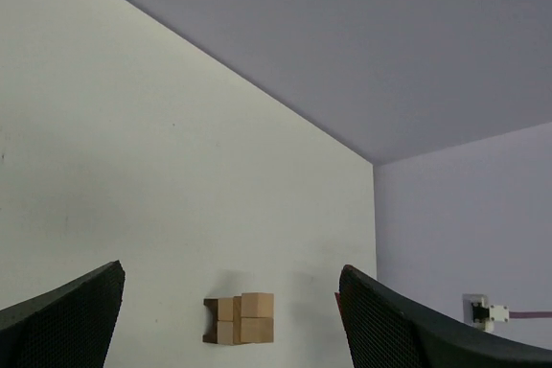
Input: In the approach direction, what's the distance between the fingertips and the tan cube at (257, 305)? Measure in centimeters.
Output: 13.5 cm more.
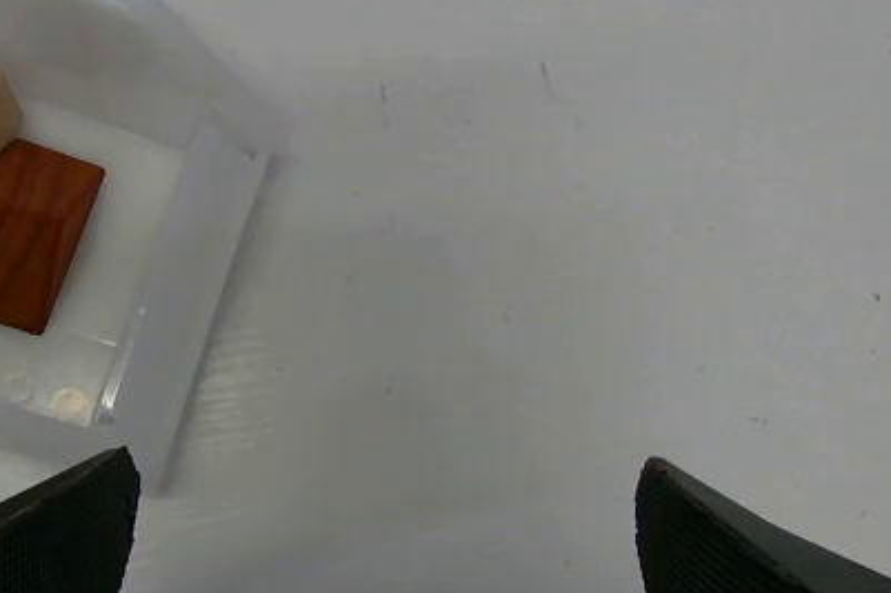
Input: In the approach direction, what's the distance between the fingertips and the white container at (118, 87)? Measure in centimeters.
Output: 15.2 cm more.
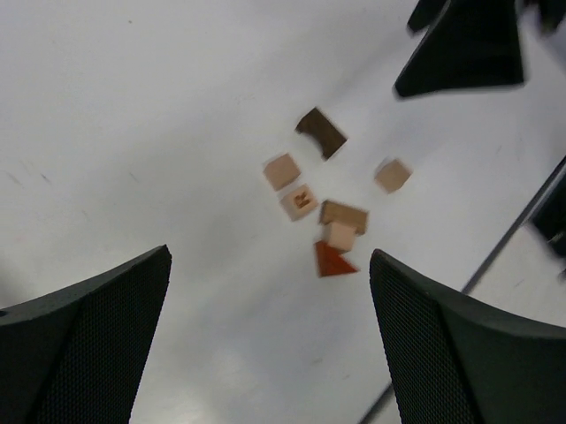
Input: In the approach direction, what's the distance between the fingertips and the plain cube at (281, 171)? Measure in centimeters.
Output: 21.9 cm more.
